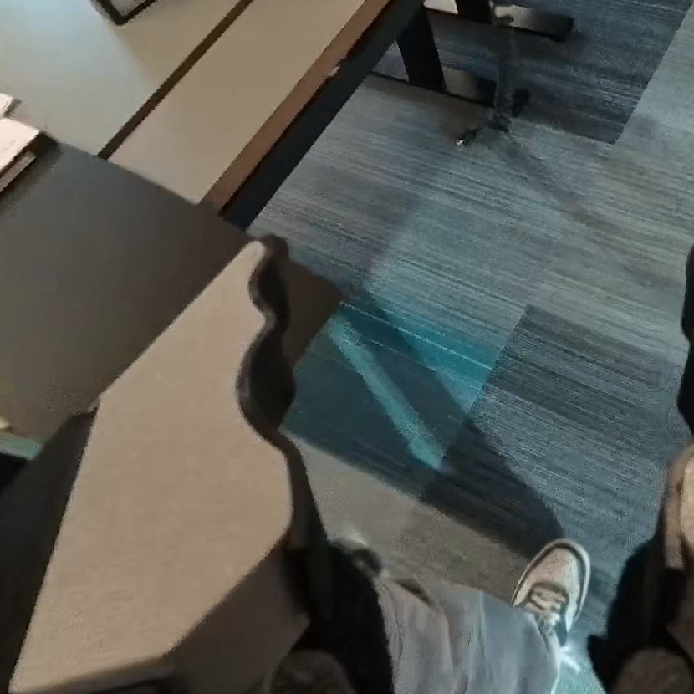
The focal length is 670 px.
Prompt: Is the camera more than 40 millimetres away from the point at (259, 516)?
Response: Yep.

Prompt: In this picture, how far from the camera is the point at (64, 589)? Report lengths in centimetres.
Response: 7.6 centimetres.

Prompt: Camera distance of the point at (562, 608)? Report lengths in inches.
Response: 41.8 inches.

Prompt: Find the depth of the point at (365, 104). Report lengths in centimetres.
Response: 178.2 centimetres.

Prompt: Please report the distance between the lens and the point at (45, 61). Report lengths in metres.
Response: 1.019 metres.

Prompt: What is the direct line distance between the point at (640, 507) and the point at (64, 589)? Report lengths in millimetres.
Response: 1217 millimetres.

